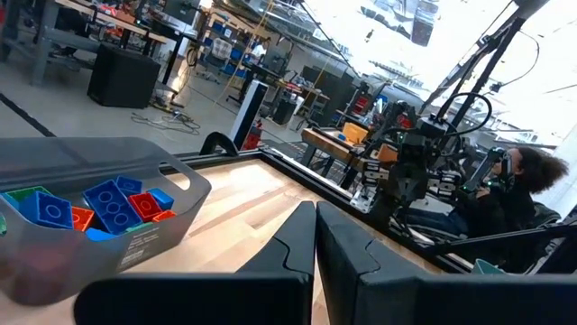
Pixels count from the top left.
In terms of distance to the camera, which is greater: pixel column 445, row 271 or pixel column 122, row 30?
pixel column 122, row 30
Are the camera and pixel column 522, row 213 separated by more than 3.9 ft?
yes
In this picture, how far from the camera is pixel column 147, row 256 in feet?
1.0
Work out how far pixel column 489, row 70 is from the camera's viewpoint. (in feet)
5.3
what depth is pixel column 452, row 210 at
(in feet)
6.6
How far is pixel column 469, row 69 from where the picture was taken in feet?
7.5
